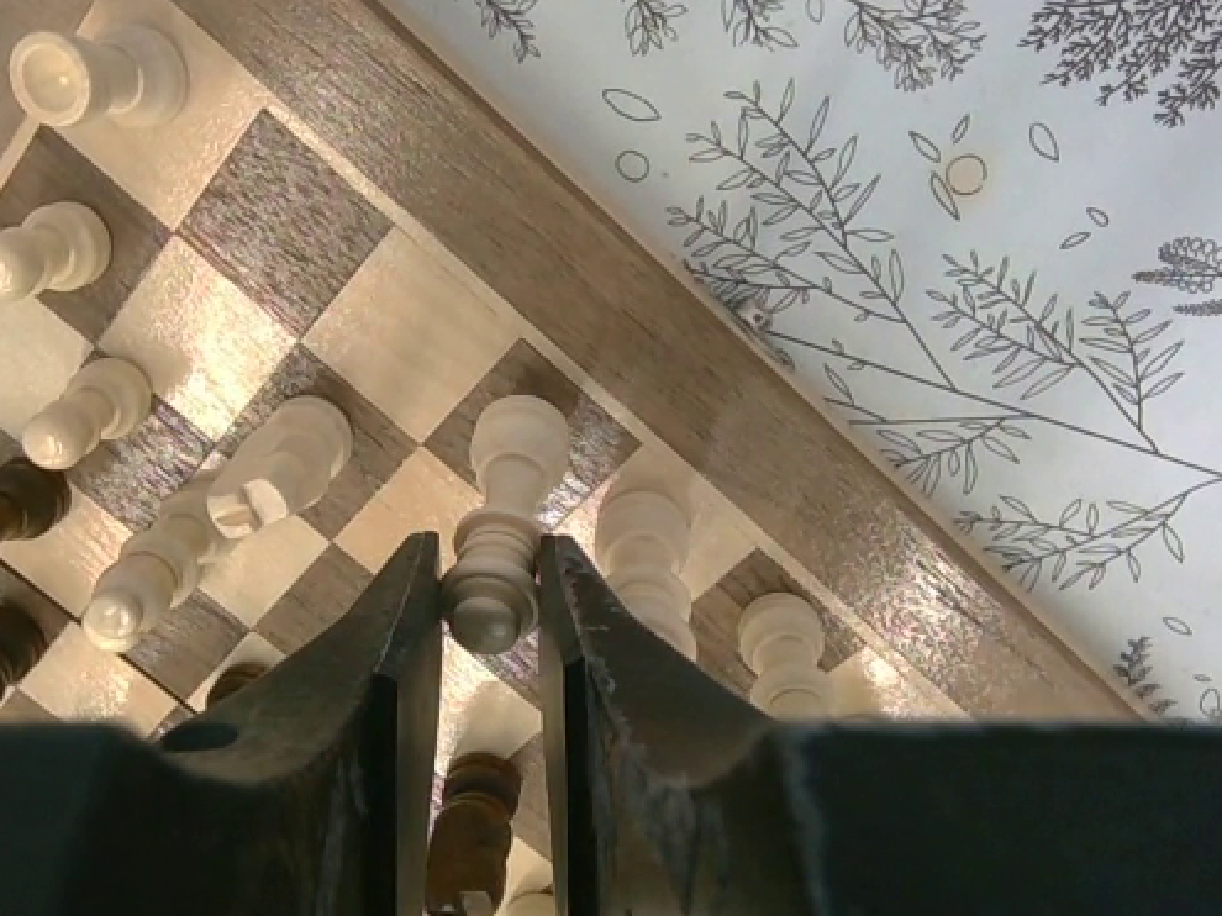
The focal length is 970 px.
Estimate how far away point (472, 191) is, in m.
0.170
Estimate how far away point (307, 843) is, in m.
0.060
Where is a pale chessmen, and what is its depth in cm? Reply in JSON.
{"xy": [522, 435], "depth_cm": 17.2}
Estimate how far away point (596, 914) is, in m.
0.091
